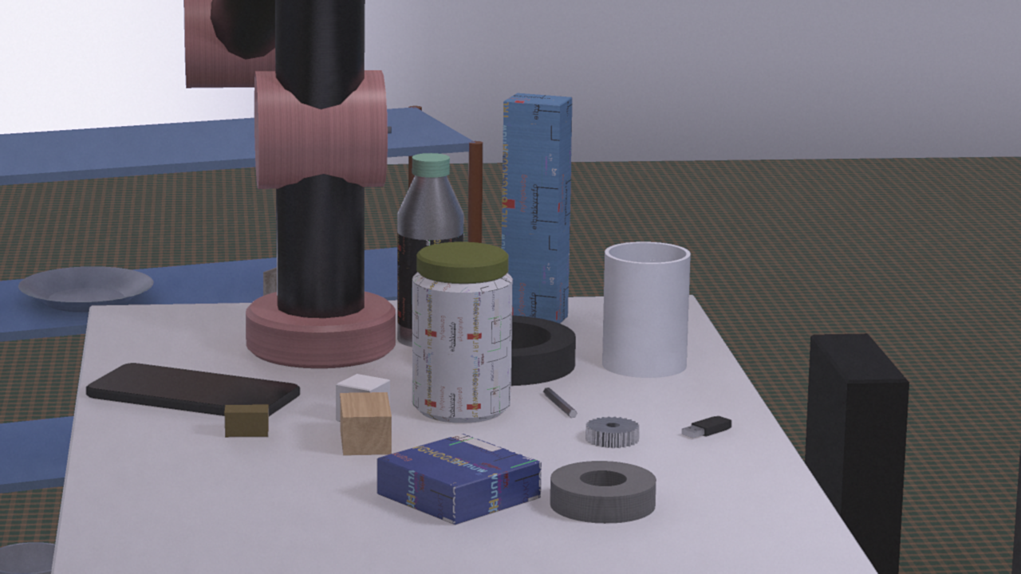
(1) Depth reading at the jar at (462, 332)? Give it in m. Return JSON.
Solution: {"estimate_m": 1.92}
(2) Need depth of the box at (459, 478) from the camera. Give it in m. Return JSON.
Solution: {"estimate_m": 1.74}
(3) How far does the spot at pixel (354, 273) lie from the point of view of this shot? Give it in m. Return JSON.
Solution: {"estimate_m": 2.08}
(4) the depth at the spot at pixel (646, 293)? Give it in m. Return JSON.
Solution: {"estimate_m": 2.04}
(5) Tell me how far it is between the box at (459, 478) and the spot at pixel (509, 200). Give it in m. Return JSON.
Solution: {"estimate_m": 0.47}
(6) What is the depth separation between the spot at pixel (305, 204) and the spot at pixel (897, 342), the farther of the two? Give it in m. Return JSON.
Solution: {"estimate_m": 3.06}
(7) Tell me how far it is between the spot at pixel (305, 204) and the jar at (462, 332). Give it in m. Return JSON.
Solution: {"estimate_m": 0.21}
